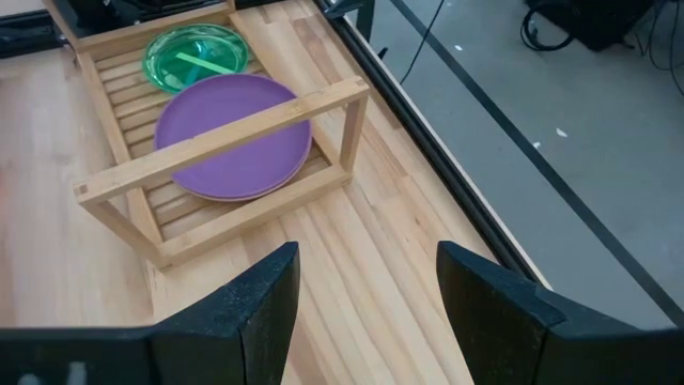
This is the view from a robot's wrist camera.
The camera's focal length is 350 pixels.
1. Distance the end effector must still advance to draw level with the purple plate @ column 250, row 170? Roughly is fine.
about 0.33m
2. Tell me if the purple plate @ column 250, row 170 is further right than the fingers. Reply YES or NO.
NO
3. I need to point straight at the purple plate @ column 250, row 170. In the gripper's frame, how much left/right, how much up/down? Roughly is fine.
left 0.12m / down 0.07m
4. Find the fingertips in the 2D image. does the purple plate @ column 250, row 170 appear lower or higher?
higher
